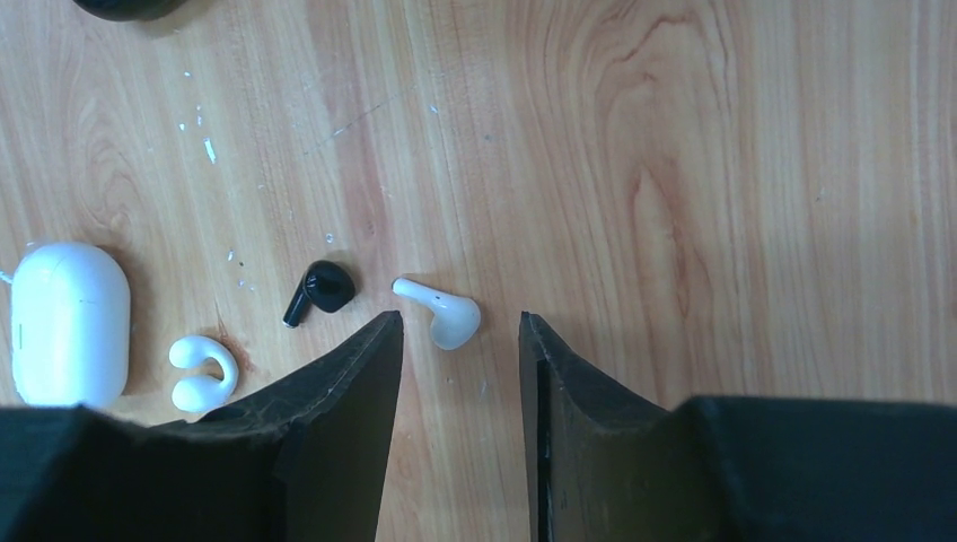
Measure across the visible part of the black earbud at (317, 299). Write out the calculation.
True span ~ 1.5 cm
Opposite edges: (300, 282), (331, 313)
Span in pixels = sqrt((331 - 300)**2 + (313 - 282)**2) = 44 px
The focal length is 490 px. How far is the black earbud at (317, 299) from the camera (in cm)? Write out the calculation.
Depth = focal length * true span / span in pixels = 490 * 1.5 / 44 = 16.7 cm
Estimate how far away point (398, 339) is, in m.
0.142
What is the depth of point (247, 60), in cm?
16.4
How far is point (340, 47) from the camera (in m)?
0.157
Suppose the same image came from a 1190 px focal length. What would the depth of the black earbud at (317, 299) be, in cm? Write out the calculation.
Depth = focal length * true span / span in pixels = 1190 * 1.5 / 44 = 40.6 cm
